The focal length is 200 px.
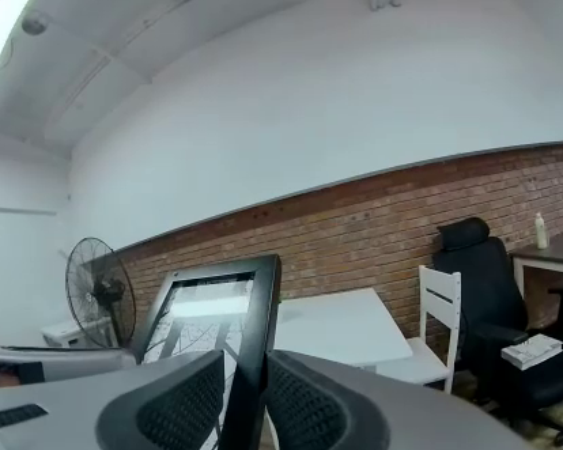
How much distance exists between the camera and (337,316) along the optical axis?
899 millimetres

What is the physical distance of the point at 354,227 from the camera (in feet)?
4.371

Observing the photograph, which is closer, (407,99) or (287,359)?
(287,359)

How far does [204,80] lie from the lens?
1.506 m

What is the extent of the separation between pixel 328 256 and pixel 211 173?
1.001 m

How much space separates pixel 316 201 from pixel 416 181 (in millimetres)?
672

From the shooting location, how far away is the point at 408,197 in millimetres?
1273

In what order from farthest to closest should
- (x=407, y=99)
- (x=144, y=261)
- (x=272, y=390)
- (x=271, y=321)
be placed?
(x=144, y=261)
(x=407, y=99)
(x=271, y=321)
(x=272, y=390)

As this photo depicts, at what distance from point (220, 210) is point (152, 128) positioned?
1107mm

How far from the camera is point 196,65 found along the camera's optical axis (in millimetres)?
1540

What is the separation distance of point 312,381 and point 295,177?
1286mm

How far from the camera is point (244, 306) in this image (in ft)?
0.406

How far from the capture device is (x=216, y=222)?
154.6 cm

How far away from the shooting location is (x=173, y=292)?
0.139m

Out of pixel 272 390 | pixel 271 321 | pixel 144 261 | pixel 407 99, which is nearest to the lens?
pixel 272 390

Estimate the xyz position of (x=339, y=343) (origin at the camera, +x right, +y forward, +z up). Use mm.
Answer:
(211, 640, -396)

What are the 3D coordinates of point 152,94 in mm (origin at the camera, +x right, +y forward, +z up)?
(-1190, 1640, 1339)

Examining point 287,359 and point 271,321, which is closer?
point 287,359

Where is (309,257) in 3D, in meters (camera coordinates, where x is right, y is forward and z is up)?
(0.189, 1.376, -0.215)

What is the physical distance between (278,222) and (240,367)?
1.349m

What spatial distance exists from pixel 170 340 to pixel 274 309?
0.251ft

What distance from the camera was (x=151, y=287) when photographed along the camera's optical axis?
1663mm

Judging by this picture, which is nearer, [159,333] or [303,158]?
[159,333]
